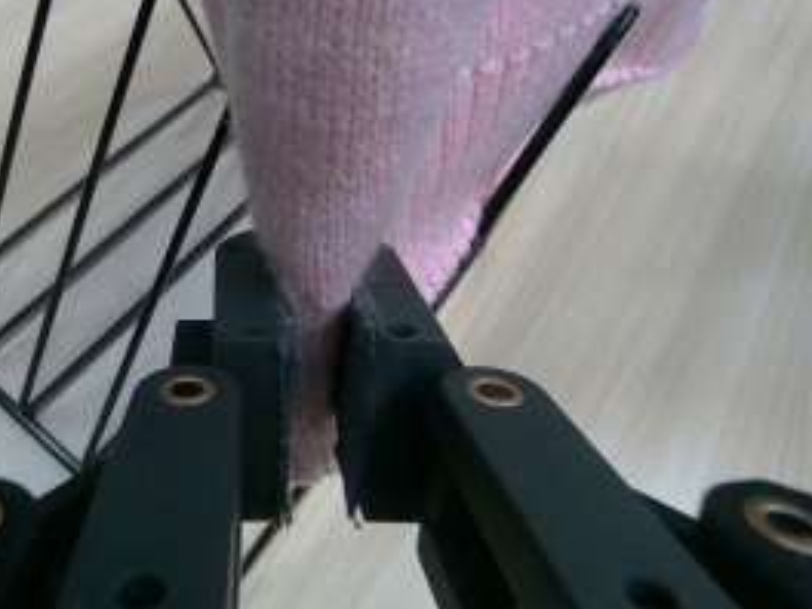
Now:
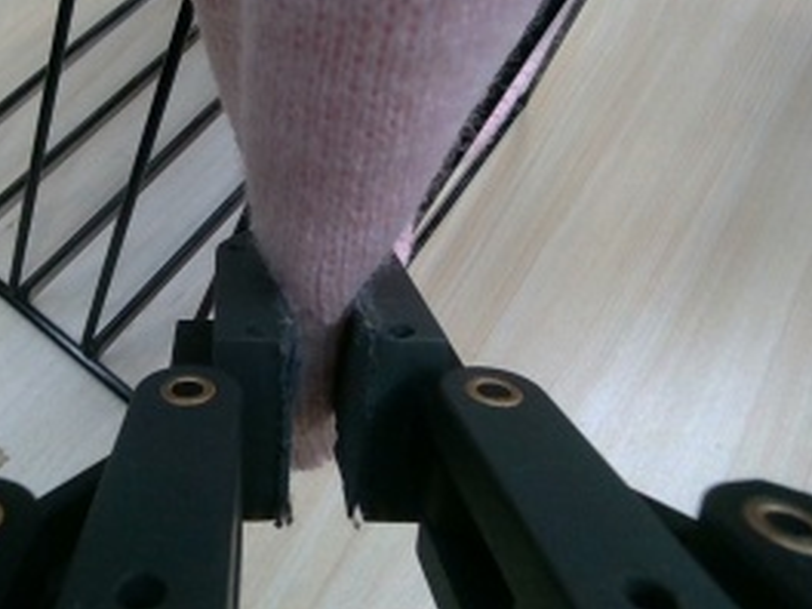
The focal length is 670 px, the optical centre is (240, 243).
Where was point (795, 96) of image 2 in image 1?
[719, 242]
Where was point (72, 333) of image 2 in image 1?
[74, 450]
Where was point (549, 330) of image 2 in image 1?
hidden
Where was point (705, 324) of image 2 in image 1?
[644, 452]
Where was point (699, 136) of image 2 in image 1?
[637, 277]
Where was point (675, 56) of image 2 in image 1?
[615, 203]
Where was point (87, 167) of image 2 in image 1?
[92, 292]
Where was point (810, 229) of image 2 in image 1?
[734, 365]
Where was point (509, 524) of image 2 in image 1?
on the gripper
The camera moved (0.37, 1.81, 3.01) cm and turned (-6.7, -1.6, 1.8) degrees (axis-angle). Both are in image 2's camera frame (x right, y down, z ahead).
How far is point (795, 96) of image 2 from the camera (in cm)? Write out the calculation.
Same point in image 1: (719, 242)
Lens distortion: small
Without the rotation = (719, 242) rotated by (6.7, 1.6, -1.8) degrees = (751, 147)
Shift in y = 147 − 96 = 51 px
Pixels from centre = 147 − 243 = -96 px
Depth = (focal length × move down − pixels from centre × move ahead) ÷ shift = (670 × 1.81 − (-96) × 3.01) ÷ 51 = (1212.7 − (-288.96)) ÷ 51 = 1501.66 ÷ 51 = 29.4 cm
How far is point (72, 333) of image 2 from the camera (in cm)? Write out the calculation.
Same point in image 1: (74, 450)
Lens distortion: small
Without the rotation = (74, 450) rotated by (6.7, 1.6, -1.8) degrees = (103, 370)
Shift in y = 370 − 333 = 37 px
Pixels from centre = 370 − 243 = 127 px
Depth = (focal length × move down − pixels from centre × move ahead) ÷ shift = (670 × 1.81 − 127 × 3.01) ÷ 37 = (1212.7 − 382.27) ÷ 37 = 830.43 ÷ 37 = 22.4 cm
